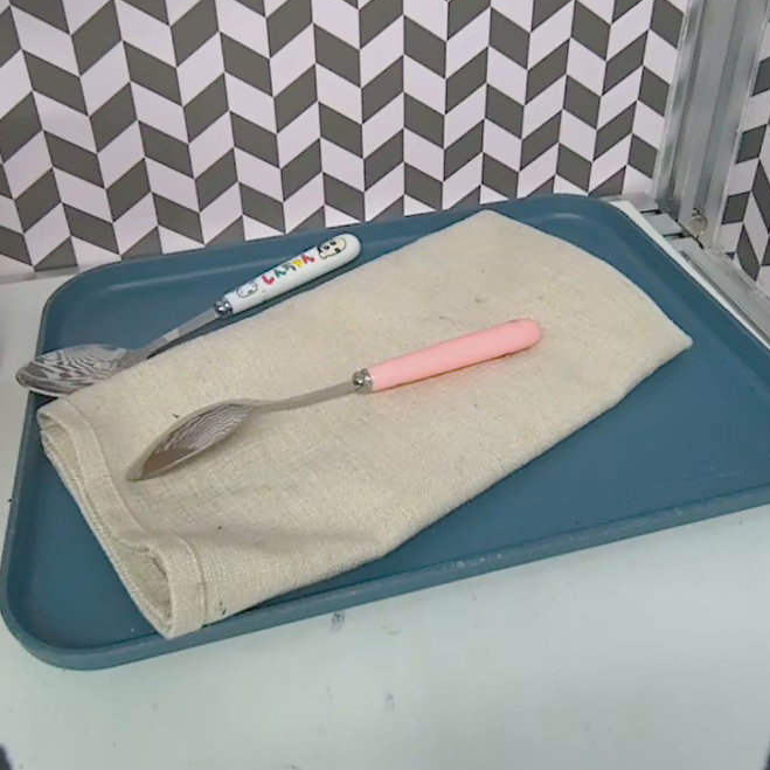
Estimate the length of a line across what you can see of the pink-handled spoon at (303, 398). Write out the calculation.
Physical span ≈ 17.7 cm
Opposite edges: (143, 453), (533, 320)
Span in the image = √((533 − 143)² + (453 − 320)²) = 412 px
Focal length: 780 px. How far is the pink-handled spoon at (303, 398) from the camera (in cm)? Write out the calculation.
Depth = focal length × physical span / span in the image = 780 × 17.7 / 412 = 33.5 cm
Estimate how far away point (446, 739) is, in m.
0.22
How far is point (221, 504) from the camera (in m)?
0.28
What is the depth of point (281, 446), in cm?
30.1
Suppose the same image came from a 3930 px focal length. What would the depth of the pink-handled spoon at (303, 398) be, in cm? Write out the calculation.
Depth = focal length × physical span / span in the image = 3930 × 17.7 / 412 = 168.8 cm
